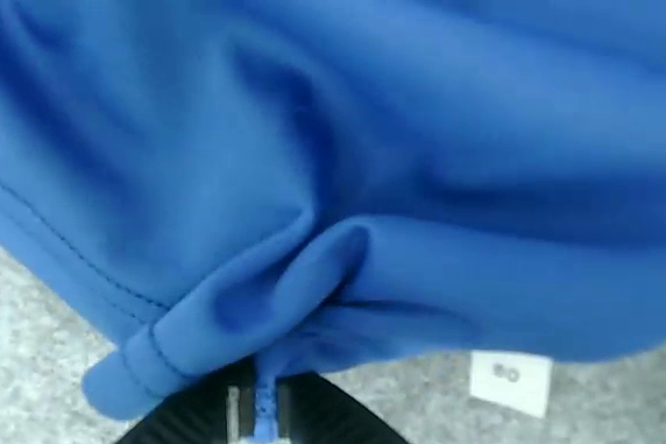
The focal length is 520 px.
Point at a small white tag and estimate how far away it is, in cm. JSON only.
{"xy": [509, 380], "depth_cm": 12.3}
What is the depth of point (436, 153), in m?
0.10
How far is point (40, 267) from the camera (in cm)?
11.2
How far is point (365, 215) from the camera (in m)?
0.11
